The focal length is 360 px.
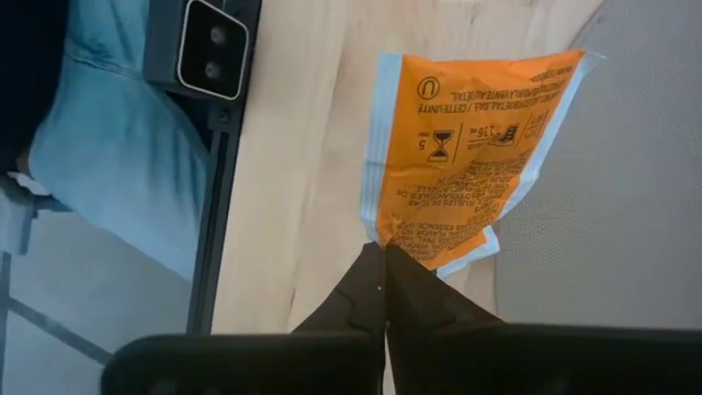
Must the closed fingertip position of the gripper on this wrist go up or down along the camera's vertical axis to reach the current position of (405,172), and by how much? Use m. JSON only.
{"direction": "up", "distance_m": 0.025}

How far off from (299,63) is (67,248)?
1.872 meters

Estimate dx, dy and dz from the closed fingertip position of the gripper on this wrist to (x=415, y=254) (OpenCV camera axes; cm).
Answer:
(1.0, -0.2, 0.2)

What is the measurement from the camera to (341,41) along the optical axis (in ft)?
0.640

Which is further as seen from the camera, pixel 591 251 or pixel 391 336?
pixel 591 251

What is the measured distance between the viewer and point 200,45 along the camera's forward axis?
0.178 metres

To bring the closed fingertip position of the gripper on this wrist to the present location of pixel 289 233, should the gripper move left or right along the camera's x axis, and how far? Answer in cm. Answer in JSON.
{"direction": "left", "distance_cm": 4.6}

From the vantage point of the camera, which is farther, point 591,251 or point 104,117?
point 104,117

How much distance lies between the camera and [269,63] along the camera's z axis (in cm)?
21.2

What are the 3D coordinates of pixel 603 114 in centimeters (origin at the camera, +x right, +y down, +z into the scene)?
(11.2, -3.7, 15.5)

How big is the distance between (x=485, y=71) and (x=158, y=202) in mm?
537

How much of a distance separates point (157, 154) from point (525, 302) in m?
0.517

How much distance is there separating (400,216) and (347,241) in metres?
0.106

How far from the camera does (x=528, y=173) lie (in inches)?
3.86

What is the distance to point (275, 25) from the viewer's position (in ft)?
0.684

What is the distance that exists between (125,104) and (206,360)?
58.0 centimetres

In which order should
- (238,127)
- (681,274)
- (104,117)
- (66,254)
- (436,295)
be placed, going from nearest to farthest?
(436,295)
(681,274)
(238,127)
(104,117)
(66,254)

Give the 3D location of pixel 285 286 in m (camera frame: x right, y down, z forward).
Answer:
(-0.038, 0.053, 0.218)

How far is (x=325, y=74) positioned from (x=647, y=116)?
6.02 inches

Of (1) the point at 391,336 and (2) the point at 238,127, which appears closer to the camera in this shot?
(1) the point at 391,336

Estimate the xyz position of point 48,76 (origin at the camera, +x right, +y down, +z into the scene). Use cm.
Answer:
(-41.8, -17.2, 49.2)

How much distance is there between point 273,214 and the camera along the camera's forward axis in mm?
218

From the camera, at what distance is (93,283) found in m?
1.534

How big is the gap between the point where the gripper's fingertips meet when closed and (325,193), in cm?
10.1

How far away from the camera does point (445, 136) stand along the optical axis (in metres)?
0.082

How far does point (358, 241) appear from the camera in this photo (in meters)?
0.200

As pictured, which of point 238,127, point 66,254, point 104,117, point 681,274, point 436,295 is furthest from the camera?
point 66,254
